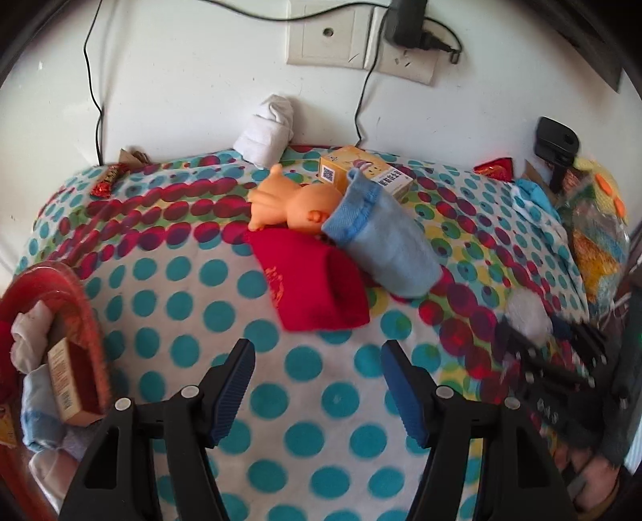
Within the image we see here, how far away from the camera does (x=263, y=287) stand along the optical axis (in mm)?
187

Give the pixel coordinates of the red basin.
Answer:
(86,321)

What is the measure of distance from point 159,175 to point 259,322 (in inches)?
9.78

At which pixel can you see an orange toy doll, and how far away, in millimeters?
[293, 204], 171 millimeters

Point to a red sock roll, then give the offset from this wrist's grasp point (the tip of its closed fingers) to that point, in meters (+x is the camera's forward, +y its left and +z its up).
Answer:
(317,281), offset (0.001, -0.001, 0.032)

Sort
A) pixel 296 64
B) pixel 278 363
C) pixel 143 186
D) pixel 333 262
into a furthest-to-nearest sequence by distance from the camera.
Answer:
1. pixel 143 186
2. pixel 296 64
3. pixel 278 363
4. pixel 333 262

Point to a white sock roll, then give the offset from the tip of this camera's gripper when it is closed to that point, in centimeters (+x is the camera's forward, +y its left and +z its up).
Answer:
[269, 132], offset (9.6, 5.0, 18.8)

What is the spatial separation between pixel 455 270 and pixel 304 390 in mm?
174

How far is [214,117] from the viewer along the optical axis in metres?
0.24

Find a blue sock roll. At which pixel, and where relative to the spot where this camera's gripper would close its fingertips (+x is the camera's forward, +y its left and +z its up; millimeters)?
(385, 245), offset (23, -44, 55)

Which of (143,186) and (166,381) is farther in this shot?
(143,186)

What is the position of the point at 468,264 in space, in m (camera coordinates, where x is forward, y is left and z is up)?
(0.217, -0.153, 0.012)

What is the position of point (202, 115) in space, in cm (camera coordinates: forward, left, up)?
(23.8, 14.6, 20.5)

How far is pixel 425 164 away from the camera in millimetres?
309

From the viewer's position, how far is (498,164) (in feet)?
0.98

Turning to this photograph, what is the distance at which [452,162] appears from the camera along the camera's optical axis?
0.32m

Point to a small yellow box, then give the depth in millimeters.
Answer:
(361, 172), 157 millimeters

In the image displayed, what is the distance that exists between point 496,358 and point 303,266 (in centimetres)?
18.4

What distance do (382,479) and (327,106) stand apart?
370mm

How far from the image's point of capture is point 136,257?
0.622 feet

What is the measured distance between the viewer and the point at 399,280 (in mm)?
170

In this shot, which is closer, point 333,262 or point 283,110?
point 333,262

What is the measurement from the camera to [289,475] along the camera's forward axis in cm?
11.6
